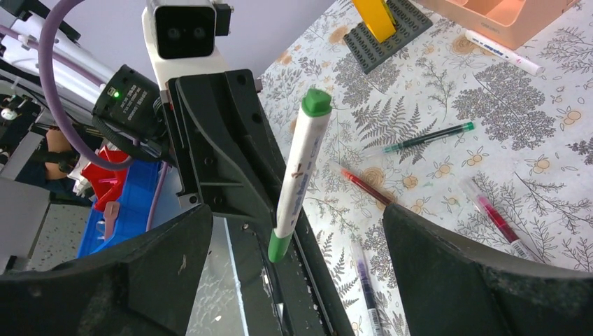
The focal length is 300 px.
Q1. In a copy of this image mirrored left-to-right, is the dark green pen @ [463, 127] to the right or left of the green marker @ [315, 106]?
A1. left

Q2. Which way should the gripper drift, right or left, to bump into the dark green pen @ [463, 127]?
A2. right

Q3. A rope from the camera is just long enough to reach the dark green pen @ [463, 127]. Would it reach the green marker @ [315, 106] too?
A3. yes

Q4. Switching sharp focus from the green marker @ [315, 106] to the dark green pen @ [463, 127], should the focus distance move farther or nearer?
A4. farther

